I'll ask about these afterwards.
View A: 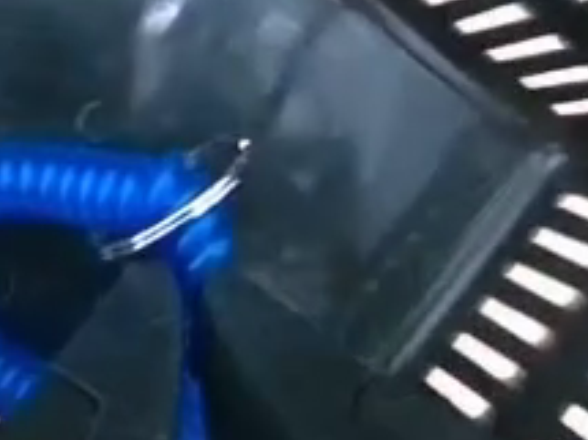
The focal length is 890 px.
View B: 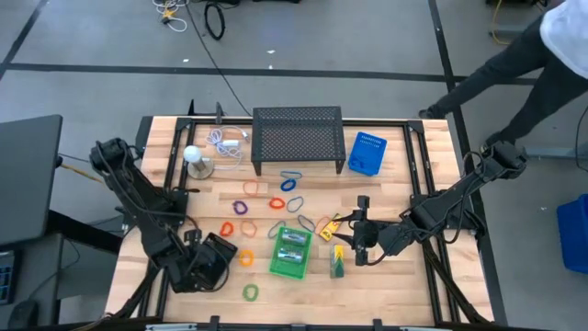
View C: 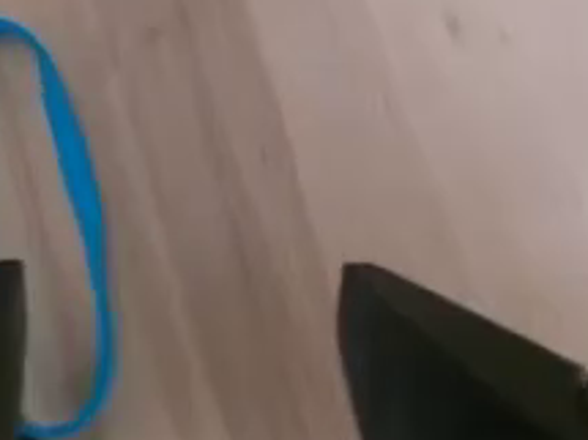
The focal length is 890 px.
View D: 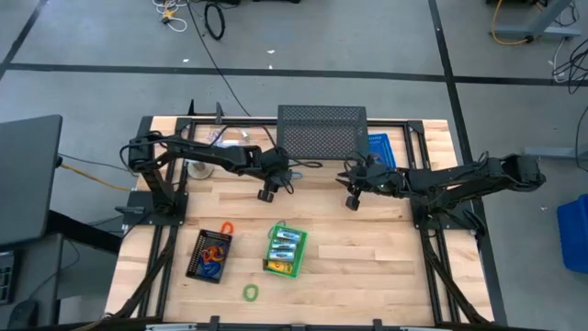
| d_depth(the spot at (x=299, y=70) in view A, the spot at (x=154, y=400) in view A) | 2.7 inches |
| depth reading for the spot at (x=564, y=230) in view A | 5.8 inches |
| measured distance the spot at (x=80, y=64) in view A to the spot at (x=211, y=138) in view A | 0.9 inches |
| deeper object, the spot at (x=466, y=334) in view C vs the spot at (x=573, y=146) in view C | the spot at (x=573, y=146) in view C |
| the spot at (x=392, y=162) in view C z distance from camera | 5.5 inches |
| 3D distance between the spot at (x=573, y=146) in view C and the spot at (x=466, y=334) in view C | 2.3 inches |
